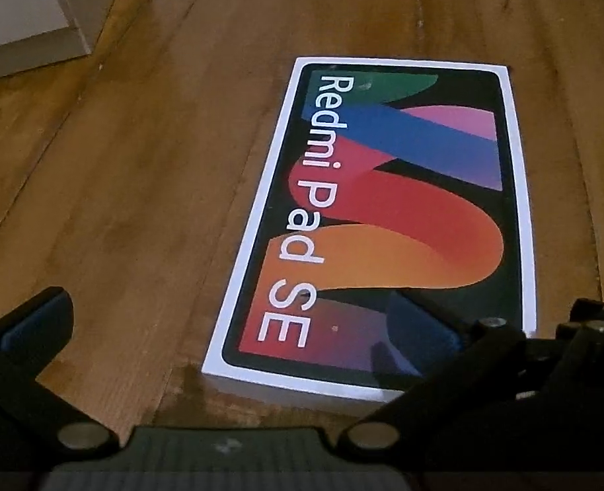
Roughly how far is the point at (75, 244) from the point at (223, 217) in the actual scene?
I'd say 118mm.
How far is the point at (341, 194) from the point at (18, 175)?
Roughly 299mm in a straight line.
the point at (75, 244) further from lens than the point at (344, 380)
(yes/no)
Yes.
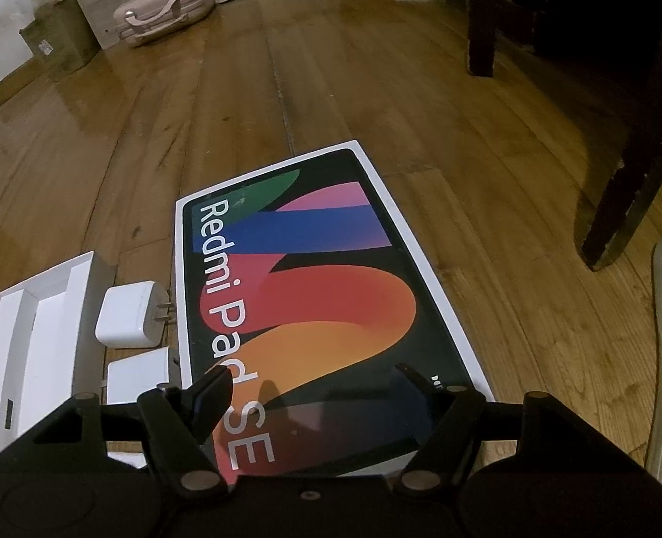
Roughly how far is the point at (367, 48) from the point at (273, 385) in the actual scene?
I'd say 552mm.
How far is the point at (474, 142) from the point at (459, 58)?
Roughly 226mm in a straight line.
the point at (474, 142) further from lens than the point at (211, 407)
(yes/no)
Yes.
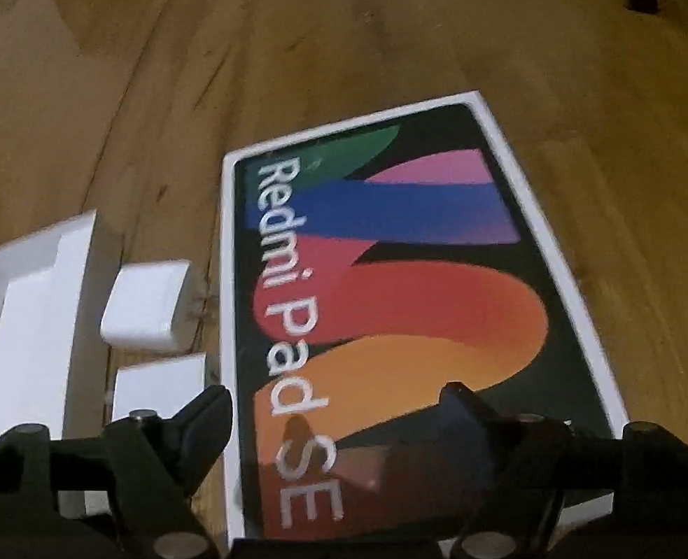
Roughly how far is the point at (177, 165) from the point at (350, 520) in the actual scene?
I'd say 319mm.
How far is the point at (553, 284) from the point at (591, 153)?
Roughly 147mm in a straight line.
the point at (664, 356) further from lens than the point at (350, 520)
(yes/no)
Yes.
